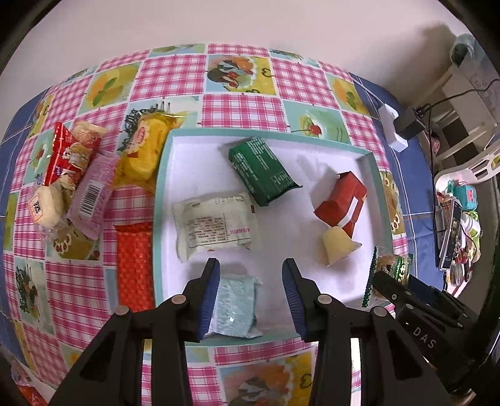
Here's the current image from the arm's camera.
Operator: Relative to the pale blue packet at <236, 306>, tell me if the yellow jelly cup is right or left in the image.
Robot: right
Operator: Which side of the image should the red packet at <342, 200> move toward to become horizontally centred?
Robot: left
Operator: If the robot picked up the yellow packet at <144, 153>, would it need to carry it left or right to reach the yellow jelly cup?
Robot: right
Operator: With the red packet at <342, 200> as the reference, is the white packet at <216, 225> to its left or right in the image?
Robot: left
